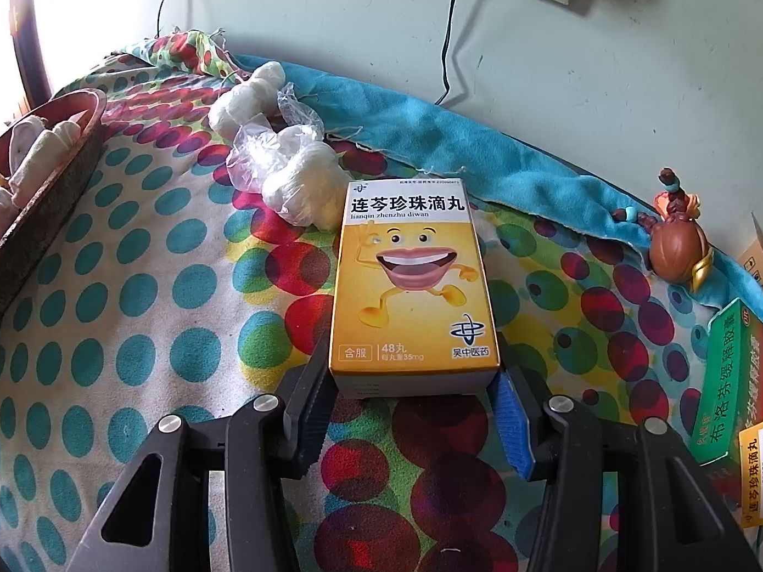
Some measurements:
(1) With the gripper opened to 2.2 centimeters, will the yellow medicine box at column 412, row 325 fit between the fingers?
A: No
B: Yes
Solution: A
